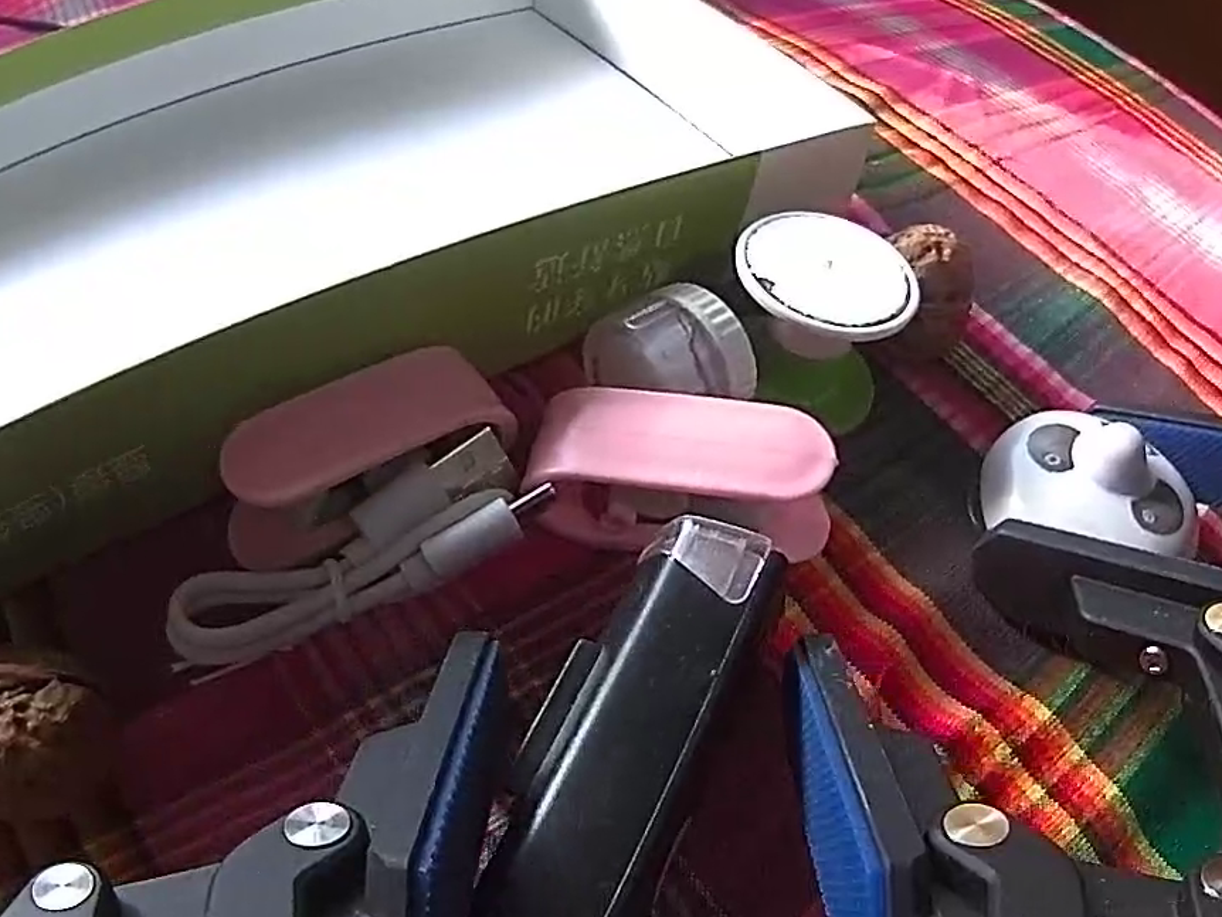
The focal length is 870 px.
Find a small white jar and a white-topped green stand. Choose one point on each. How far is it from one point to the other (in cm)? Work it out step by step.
Small white jar: pixel (665, 346), depth ≈ 14.2 cm
White-topped green stand: pixel (821, 289), depth ≈ 14.6 cm
Offset in the image plane ≈ 2.9 cm
Depth offset = 14.6 − 14.2 = 0.4 cm
Straight-line distance = √(offset in the image plane² + depth offset²) = √(2.9² + 0.4²) = 2.9 cm
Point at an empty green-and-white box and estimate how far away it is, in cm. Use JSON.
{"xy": [190, 381], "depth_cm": 11.7}
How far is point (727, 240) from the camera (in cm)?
17.3
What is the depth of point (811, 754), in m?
0.101
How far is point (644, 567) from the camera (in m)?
0.116
